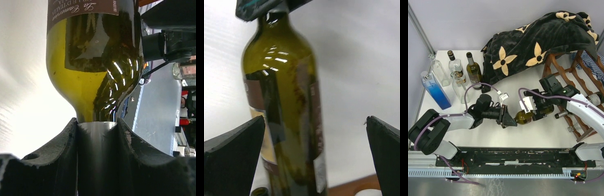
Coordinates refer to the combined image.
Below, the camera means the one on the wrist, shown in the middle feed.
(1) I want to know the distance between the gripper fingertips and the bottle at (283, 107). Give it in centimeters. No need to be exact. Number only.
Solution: 3
